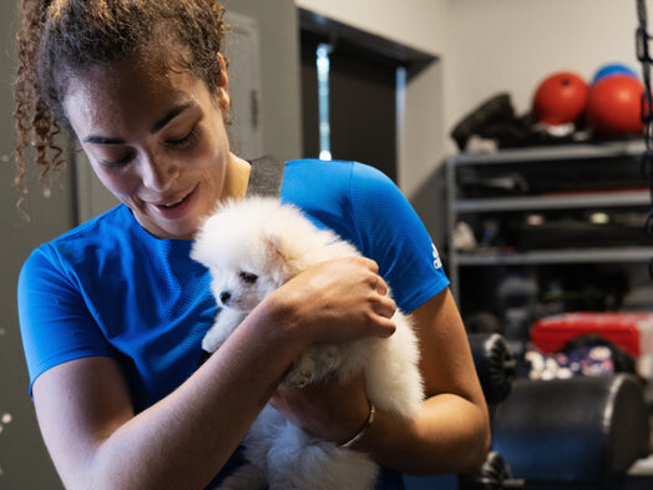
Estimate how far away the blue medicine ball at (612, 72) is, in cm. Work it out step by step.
Edge pixels: (590, 82), (639, 77)
True size ≈ 34.2 cm
Size in the image = √((639 − 590)² + (82 − 77)²) = 49 px
Focal length ≈ 760 px
Depth = focal length × true size / size in the image = 760 × 34.2 / 49 = 530.4 cm
